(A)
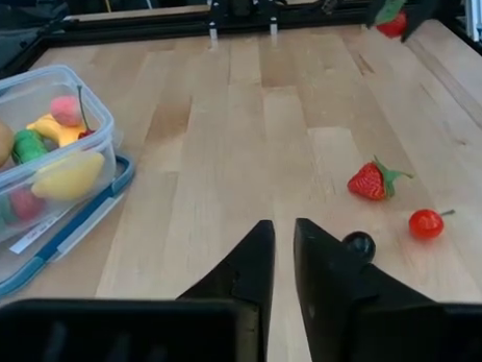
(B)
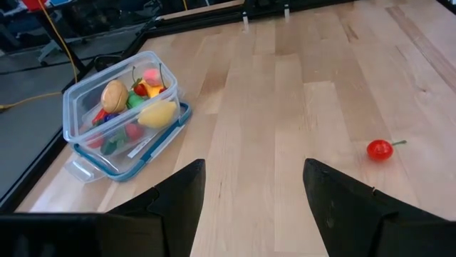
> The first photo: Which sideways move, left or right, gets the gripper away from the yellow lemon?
right
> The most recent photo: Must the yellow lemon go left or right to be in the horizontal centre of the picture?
right
